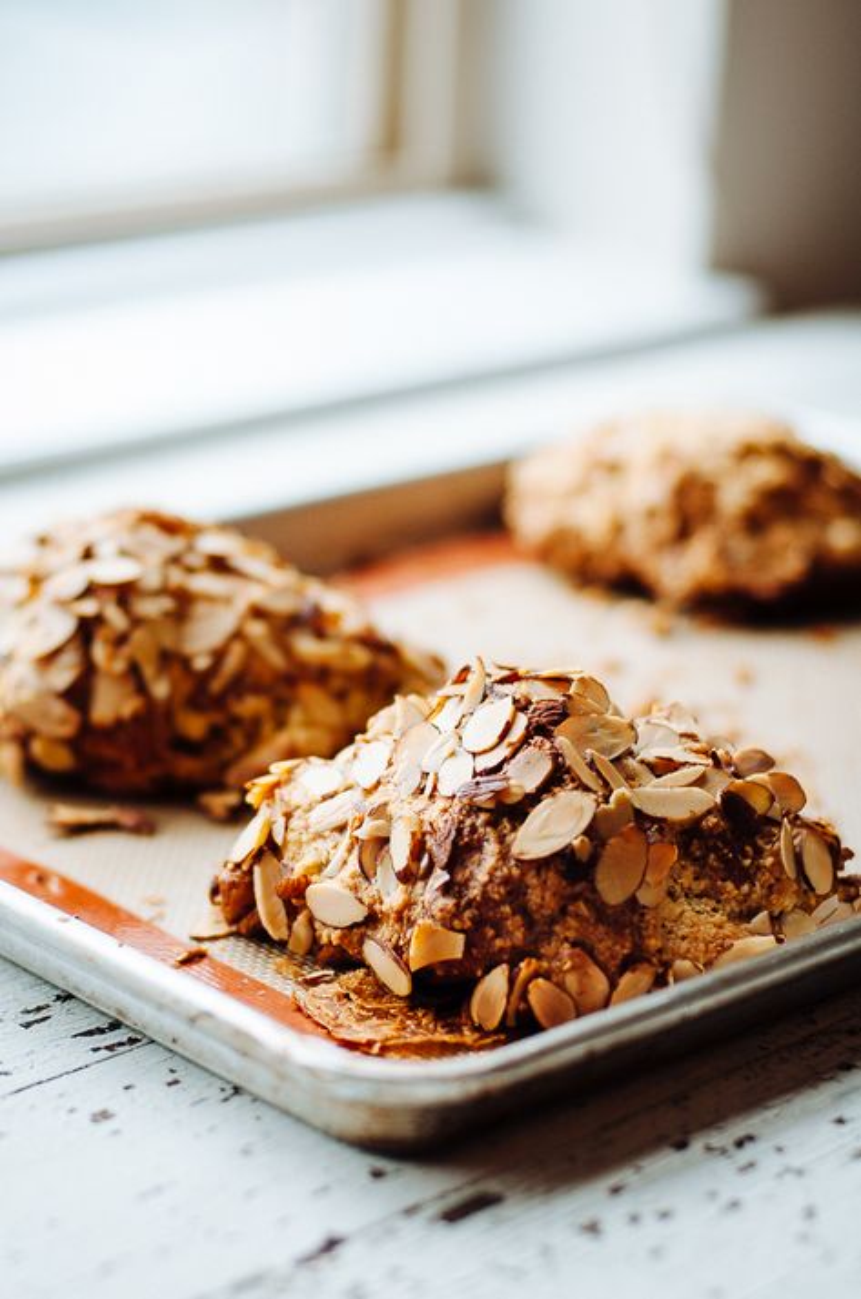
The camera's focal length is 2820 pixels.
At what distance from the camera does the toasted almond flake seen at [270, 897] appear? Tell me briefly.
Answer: Around 61.9 centimetres.
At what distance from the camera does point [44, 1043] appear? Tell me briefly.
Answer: Around 59.2 centimetres.
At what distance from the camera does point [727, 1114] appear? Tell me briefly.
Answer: Around 56.3 centimetres.
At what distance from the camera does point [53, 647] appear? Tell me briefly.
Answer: Around 71.6 centimetres.
